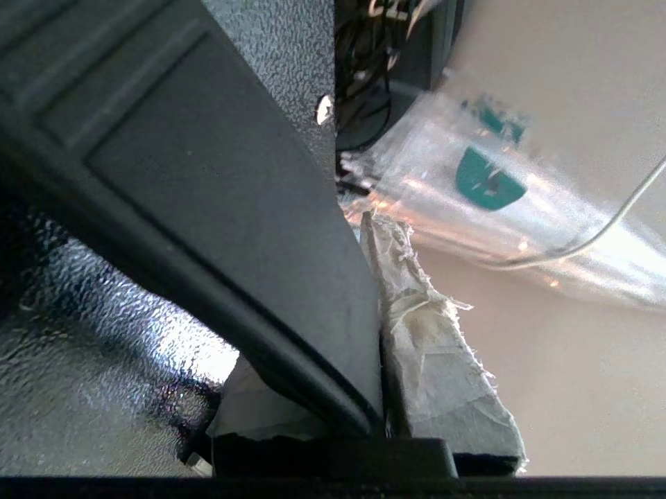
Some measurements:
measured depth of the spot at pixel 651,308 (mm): 596
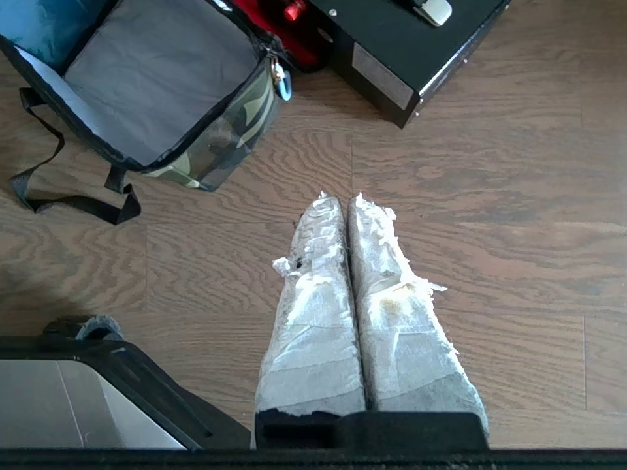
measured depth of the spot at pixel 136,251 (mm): 617
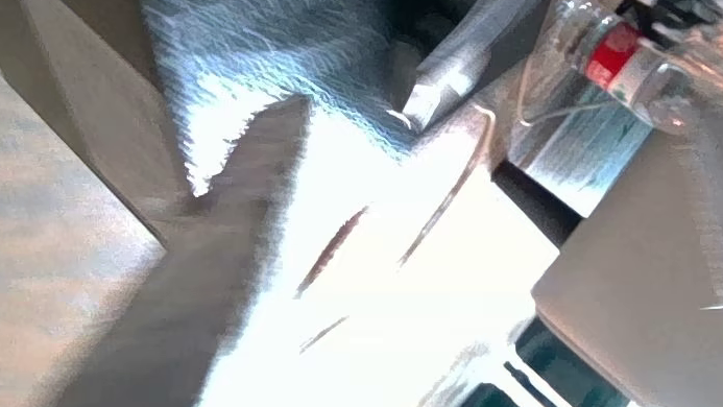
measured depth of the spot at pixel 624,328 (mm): 625
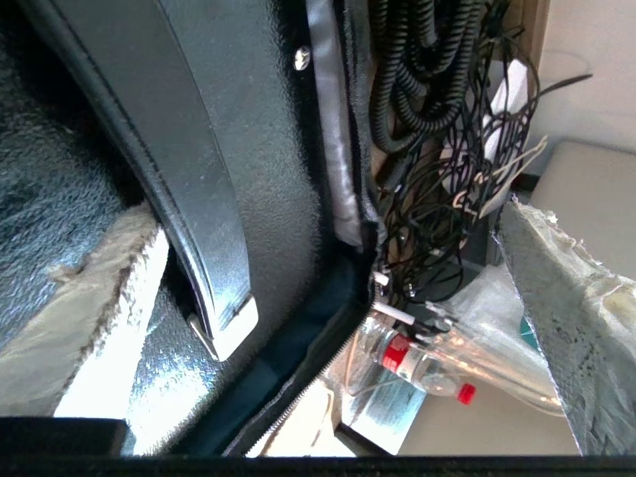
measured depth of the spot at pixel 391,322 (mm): 693
